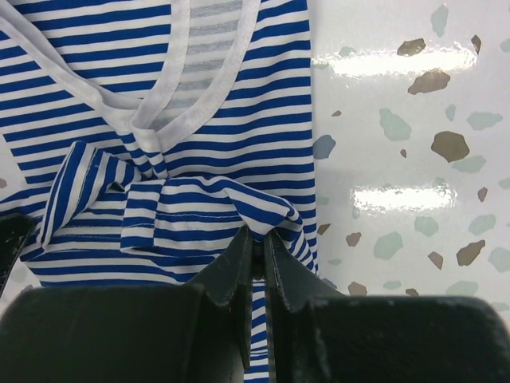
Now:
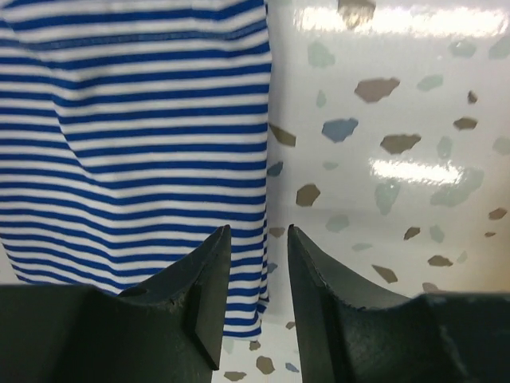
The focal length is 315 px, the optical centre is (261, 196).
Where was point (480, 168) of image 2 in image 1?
out of view
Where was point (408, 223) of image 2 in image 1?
out of view
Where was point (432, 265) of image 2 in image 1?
out of view
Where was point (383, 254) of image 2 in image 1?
out of view
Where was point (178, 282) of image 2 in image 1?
on the gripper
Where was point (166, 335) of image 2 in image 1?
on the gripper
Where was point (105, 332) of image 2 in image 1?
on the gripper
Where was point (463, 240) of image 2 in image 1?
out of view
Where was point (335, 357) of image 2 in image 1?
on the gripper
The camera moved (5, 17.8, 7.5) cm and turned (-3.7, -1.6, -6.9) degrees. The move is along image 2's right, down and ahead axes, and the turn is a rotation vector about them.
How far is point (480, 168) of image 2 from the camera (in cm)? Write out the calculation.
Same point in image 1: out of view, so can't triangulate
Estimated depth ~ 16.1 cm
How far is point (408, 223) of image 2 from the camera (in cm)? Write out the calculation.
Same point in image 1: out of view, so can't triangulate
Estimated depth ~ 17.9 cm
